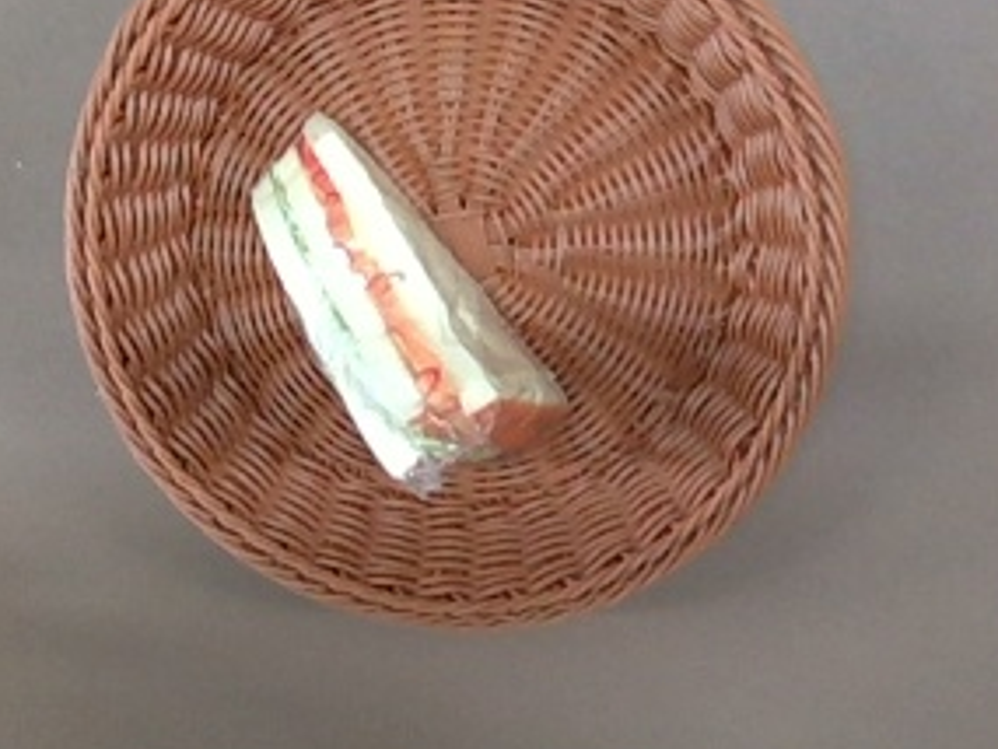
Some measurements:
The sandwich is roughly 6.1 cm across.
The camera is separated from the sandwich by 46.3 cm.
